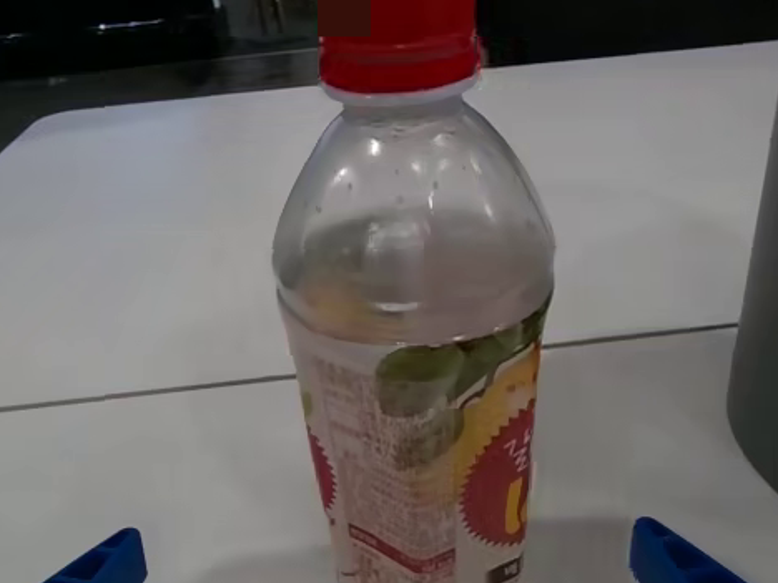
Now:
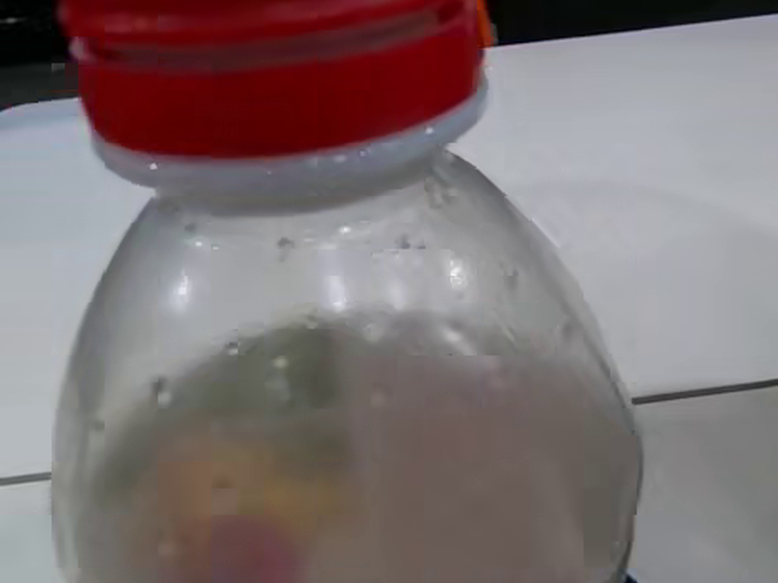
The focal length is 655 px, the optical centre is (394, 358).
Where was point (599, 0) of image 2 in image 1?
[584, 28]
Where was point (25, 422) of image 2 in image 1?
[114, 360]
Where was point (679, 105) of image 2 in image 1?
[650, 120]
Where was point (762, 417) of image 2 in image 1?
[702, 353]
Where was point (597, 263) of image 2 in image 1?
[577, 243]
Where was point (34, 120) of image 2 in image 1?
[76, 125]
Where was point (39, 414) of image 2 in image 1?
[124, 354]
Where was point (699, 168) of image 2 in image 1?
[664, 171]
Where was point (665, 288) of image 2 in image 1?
[632, 262]
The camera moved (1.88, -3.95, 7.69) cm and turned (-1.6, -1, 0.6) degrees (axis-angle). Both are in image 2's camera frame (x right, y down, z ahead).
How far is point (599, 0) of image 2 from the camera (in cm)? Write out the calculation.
Same point in image 1: (584, 28)
Lens distortion: small
Without the rotation = (584, 28) rotated by (1.6, 1, -0.6) degrees = (596, 1)
Disparity in x = 596 - 599 = -3 px, too small to triangulate
Estimated depth ≈ 154.7 cm
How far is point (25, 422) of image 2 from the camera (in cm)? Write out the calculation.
Same point in image 1: (114, 360)
Lens distortion: small
Without the rotation = (114, 360) rotated by (1.6, 1, -0.6) degrees = (127, 345)
Disparity in x = 127 - 25 = 102 px
Pixels from centre = 127 - 394 = -267 px
Depth = (focal length · move right - pixels from centre · move ahead) / disparity = (655 · 1.88 - (-267) · 7.69) / 102 = (1231.4 - (-2053.23)) / 102 = 3284.63 / 102 = 32.2 cm
